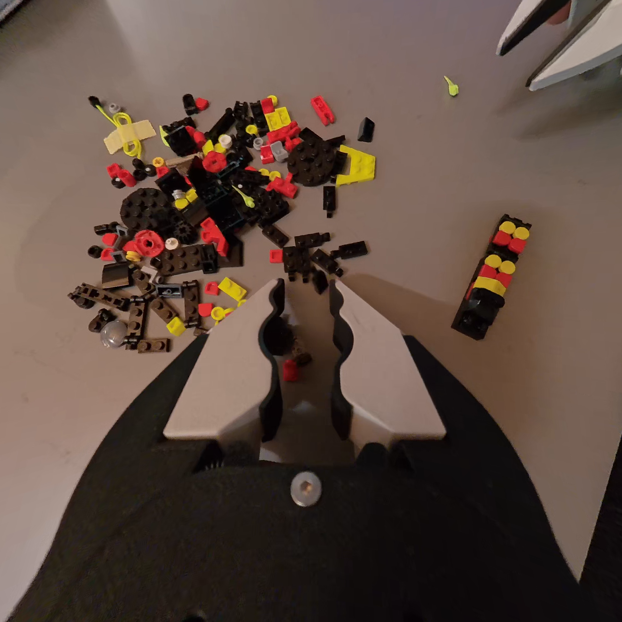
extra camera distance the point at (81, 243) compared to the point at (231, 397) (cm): 9.6
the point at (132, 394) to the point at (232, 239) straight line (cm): 10.5
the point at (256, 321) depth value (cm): 10.2
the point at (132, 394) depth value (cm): 14.5
